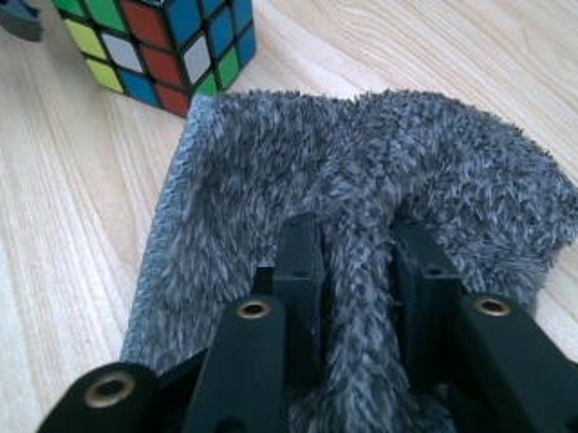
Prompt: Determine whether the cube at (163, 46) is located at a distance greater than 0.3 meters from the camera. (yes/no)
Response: no

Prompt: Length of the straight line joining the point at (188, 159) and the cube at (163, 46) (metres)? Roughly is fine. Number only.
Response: 0.07

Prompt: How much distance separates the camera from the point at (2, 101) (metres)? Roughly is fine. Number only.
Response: 0.19

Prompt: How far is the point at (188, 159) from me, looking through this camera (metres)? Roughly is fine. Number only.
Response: 0.10

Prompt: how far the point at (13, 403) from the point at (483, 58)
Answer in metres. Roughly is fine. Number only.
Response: 0.25

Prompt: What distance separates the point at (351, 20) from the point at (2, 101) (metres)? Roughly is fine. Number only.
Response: 0.18

